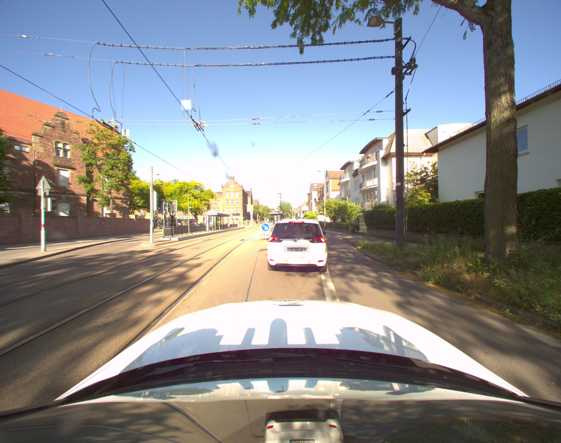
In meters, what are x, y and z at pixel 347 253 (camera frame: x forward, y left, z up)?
(10.28, -3.11, -1.59)

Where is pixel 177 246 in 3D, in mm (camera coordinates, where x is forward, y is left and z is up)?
(14125, 7191, -1741)

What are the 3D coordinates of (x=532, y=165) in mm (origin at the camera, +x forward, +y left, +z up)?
(10726, -12702, 2777)

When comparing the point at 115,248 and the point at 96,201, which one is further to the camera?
the point at 96,201

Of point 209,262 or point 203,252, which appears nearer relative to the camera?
point 209,262

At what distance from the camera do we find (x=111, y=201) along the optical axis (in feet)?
105

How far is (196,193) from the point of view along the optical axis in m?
53.8

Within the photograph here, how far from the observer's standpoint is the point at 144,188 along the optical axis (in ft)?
181

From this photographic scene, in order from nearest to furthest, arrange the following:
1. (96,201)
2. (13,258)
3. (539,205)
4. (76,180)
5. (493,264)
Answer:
(493,264) < (539,205) < (13,258) < (76,180) < (96,201)

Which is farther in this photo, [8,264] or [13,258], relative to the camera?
[13,258]

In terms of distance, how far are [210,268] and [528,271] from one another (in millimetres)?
7836

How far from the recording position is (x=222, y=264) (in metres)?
7.75

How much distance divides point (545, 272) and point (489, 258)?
891mm

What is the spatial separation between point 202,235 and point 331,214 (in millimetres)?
20605

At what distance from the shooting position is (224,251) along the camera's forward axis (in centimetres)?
1106

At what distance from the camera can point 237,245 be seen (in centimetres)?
1410

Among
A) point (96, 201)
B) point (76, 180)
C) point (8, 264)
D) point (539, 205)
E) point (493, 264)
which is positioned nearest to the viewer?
point (493, 264)

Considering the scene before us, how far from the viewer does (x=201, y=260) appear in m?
8.51

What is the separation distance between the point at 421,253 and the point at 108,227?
3058 cm

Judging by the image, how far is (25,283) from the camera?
5.84 meters

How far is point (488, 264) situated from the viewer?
4.39m

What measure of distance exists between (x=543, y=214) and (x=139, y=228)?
126 ft

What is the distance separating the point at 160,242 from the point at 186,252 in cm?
585
